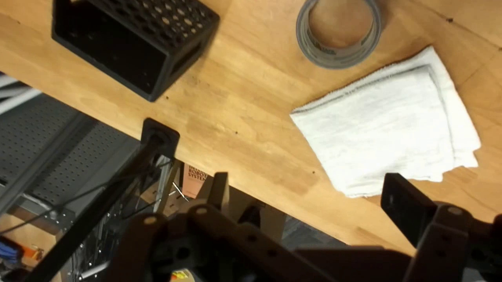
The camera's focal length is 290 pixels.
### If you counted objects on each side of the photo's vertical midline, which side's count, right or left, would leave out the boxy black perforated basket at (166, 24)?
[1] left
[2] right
2

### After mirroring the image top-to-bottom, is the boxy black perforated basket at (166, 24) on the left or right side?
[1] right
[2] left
2

